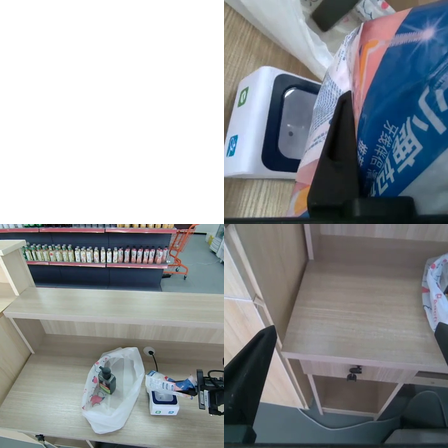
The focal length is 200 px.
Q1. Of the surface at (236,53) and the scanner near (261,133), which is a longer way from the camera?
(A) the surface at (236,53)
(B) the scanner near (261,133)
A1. (A)

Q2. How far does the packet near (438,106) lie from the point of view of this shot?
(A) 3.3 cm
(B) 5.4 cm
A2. (B)

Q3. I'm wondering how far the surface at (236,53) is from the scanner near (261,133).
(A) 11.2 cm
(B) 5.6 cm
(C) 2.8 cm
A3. (A)

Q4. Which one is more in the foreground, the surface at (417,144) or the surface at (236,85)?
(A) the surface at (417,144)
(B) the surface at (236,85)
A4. (A)

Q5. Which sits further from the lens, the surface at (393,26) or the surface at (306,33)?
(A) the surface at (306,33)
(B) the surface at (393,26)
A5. (A)

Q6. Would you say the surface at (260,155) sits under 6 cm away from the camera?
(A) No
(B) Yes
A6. (A)

